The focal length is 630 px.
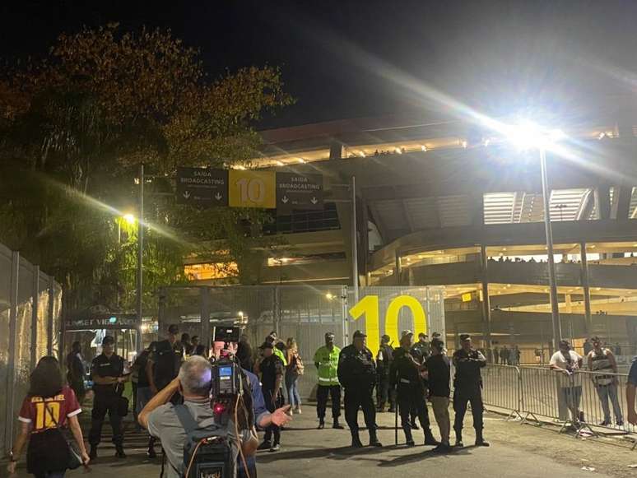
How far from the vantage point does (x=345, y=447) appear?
10.2 metres

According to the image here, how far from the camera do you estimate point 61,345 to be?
16297mm

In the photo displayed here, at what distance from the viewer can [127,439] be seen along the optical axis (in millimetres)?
11570

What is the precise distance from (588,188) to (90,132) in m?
41.1

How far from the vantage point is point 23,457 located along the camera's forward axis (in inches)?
381

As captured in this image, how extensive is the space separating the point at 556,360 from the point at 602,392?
3.25ft

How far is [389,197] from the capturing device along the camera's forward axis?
161 feet

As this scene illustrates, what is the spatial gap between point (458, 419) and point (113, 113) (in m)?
15.8

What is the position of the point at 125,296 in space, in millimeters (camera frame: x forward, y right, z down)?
(21734, -6633, 1980)

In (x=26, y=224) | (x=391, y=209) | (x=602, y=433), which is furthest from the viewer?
(x=391, y=209)

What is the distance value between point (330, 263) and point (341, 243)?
7.83 ft

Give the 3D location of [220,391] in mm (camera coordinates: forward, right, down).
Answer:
(3697, -575, 890)

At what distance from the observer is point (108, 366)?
32.0 feet

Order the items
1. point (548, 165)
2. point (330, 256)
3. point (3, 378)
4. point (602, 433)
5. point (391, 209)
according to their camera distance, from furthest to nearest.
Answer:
point (330, 256) > point (391, 209) > point (548, 165) > point (602, 433) > point (3, 378)

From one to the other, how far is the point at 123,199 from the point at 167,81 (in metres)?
5.77

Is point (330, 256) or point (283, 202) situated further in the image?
point (330, 256)

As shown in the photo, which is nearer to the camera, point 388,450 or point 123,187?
point 388,450

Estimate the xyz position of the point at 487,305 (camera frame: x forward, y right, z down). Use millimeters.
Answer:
(46062, 12320, 4856)

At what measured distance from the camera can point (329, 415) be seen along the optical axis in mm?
14625

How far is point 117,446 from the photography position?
964cm

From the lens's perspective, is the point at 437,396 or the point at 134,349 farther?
the point at 134,349

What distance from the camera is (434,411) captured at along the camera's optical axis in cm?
1030

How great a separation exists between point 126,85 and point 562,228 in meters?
35.1
